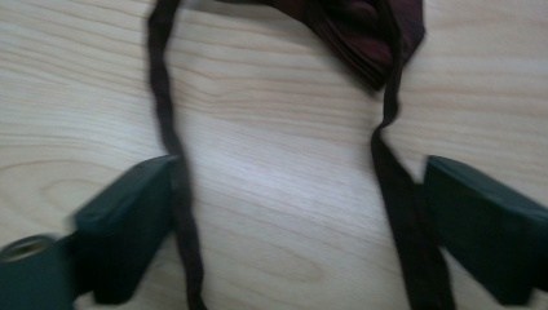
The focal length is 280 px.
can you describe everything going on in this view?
a dark reddish piece of folded fabric sits at the top of a pale wood-grain surface, with two dark straps running down from it. the dark gripper fingers show at the left and right edges, close to the straps. the image is a bit blurry.

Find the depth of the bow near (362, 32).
110 millimetres

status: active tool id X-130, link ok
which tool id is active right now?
it's X-130

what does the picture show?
it shows a dark, folded fabric item with two long straps lying on a light wooden surface between the gripper's fingers.

